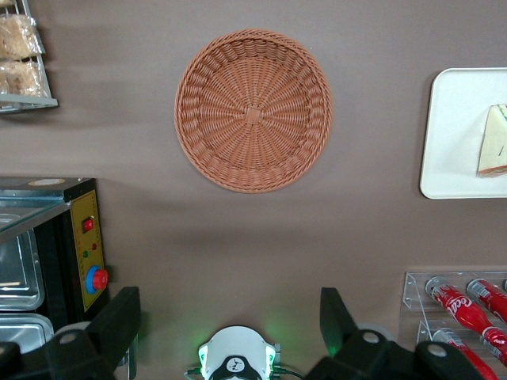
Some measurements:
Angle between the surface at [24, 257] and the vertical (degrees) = 81
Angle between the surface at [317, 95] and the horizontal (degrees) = 54
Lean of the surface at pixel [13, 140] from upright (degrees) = 90
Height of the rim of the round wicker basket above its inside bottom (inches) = 1.7
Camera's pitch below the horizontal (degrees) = 76
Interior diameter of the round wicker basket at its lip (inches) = 10.9
